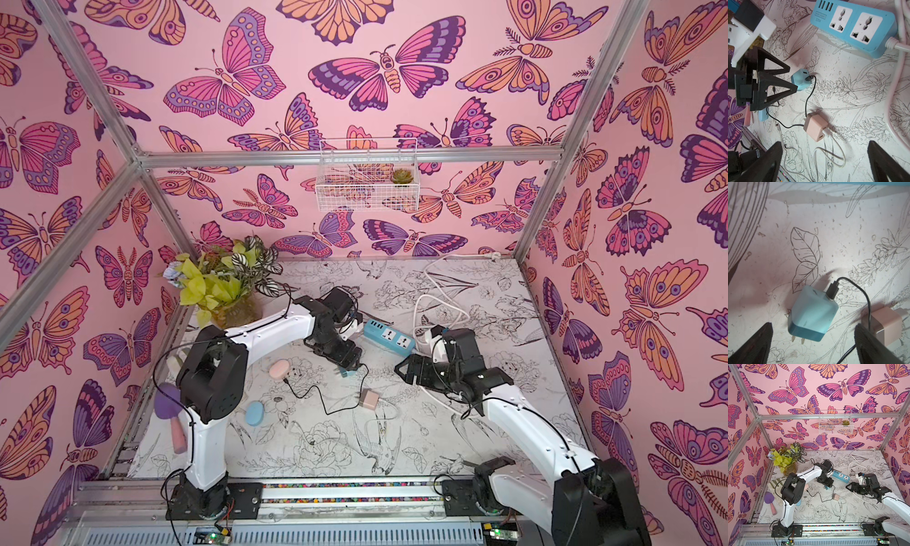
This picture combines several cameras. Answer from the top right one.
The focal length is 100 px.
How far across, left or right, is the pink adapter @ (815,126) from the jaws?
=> 2.0 cm to the left
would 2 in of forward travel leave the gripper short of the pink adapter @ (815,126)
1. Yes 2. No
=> 1. Yes
